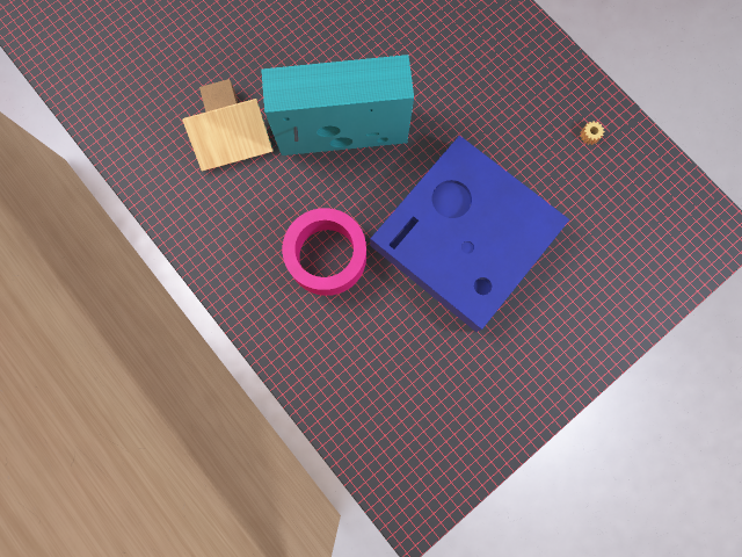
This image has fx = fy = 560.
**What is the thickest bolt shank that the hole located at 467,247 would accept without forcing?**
0.7 in

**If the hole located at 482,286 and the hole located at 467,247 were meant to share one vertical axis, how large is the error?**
2.1 in

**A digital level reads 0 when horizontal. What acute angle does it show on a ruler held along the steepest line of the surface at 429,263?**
0°

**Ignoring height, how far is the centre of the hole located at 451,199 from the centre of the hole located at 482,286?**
4.8 in

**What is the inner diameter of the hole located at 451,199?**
2.1 in

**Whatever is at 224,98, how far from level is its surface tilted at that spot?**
0°

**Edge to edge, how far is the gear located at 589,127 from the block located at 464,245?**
4.9 in

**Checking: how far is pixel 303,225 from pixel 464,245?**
8.4 in

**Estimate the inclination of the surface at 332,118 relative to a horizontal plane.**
90°

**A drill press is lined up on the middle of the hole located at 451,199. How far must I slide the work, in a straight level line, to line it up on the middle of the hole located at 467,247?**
2.7 in

